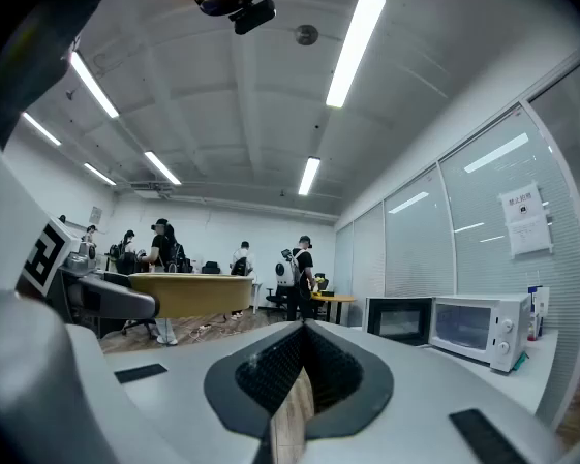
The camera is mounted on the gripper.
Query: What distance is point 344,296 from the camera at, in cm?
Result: 257.6 centimetres.
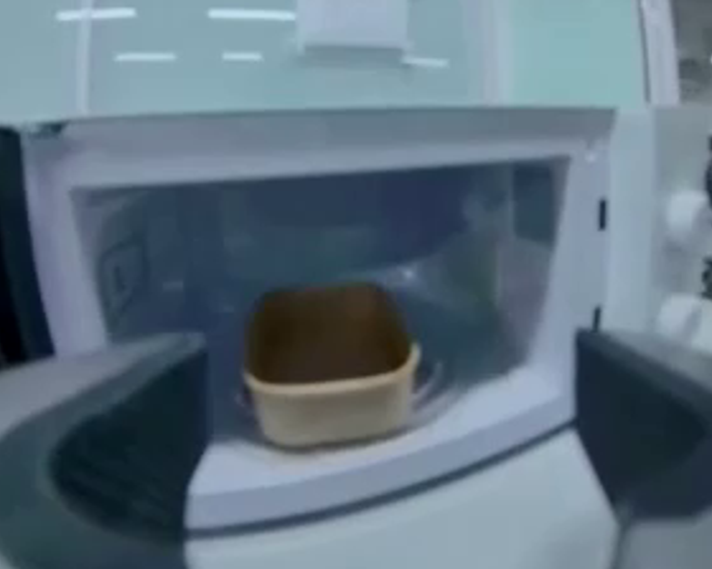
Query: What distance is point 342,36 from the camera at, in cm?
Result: 81.7 centimetres.
